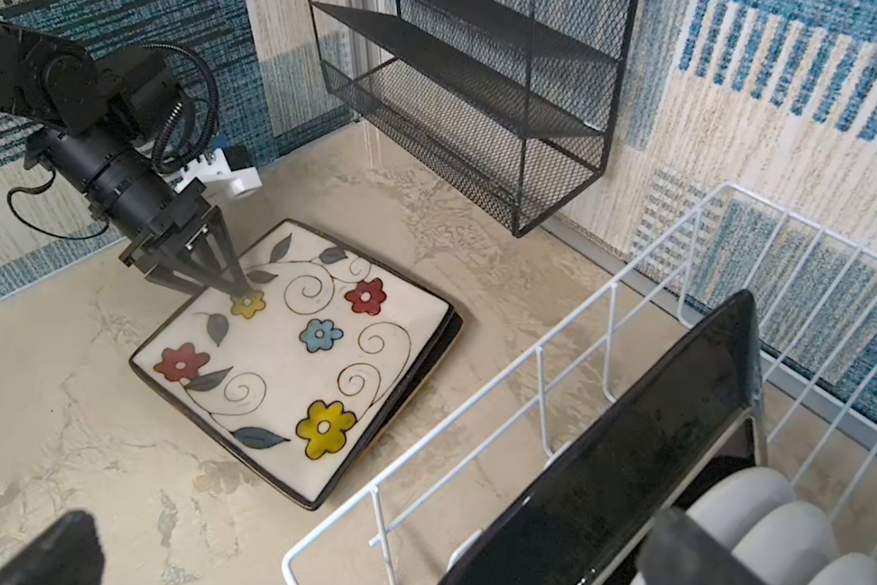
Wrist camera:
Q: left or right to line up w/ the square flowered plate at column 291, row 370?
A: left
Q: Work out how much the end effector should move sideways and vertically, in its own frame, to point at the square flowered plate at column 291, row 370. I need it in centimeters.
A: left by 8, down by 24
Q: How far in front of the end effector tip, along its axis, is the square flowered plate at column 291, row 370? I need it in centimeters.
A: 34
